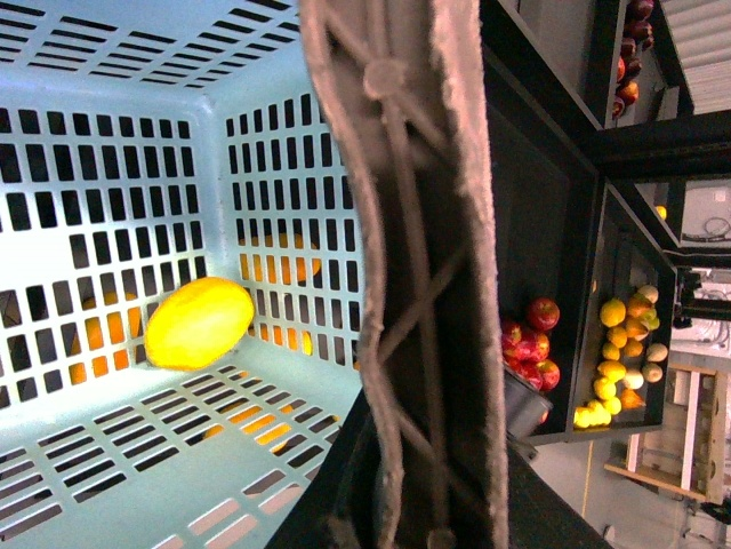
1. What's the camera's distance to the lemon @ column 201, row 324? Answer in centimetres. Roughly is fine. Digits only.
31
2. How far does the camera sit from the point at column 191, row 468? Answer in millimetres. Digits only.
241
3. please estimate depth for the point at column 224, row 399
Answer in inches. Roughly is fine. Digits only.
12
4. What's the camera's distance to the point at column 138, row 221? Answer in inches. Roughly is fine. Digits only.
12
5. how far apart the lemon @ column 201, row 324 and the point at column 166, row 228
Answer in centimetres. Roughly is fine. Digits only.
7
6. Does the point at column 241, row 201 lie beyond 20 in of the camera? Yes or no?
No.
